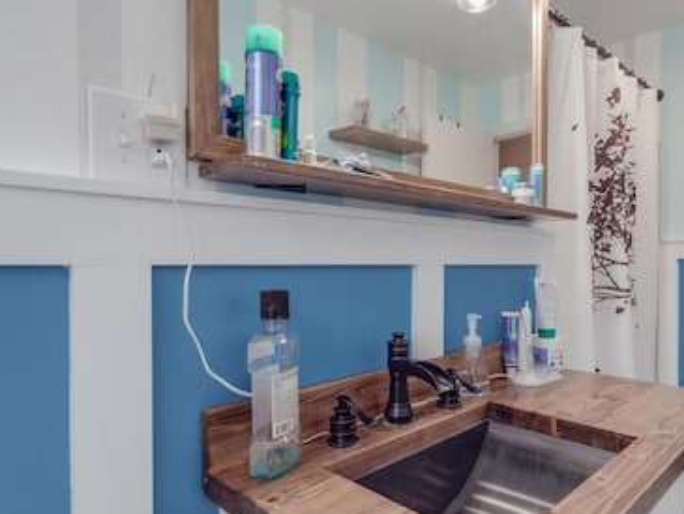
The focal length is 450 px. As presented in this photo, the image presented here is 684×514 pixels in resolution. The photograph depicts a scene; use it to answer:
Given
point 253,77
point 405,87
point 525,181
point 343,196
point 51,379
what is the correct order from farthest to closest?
point 525,181, point 405,87, point 343,196, point 253,77, point 51,379

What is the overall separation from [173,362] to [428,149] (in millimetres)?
727

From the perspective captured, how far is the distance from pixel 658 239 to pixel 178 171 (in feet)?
7.50

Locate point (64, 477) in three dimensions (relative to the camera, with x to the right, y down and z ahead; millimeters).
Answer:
(-328, 267, 578)

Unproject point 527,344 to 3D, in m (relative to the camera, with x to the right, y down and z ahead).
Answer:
(0.47, 0.22, 1.07)

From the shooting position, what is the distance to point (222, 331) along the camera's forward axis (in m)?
0.71

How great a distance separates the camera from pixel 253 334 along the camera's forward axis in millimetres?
736

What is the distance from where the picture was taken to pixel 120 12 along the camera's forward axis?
65 centimetres

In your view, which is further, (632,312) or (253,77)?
(632,312)

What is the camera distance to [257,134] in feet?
2.20

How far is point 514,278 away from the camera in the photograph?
1253 mm

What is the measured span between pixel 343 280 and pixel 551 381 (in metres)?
0.61

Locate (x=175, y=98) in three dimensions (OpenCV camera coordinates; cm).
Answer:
(-23, -22, 68)

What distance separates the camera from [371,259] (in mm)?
875

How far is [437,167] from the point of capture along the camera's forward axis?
3.53 feet

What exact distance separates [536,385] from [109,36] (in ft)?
3.45

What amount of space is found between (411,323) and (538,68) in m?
0.93

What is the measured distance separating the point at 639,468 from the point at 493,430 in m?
0.34

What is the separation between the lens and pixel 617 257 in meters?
1.72

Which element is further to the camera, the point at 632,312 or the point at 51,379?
the point at 632,312

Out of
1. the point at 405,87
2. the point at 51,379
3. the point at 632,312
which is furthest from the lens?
the point at 632,312

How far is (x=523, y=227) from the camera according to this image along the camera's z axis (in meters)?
1.27
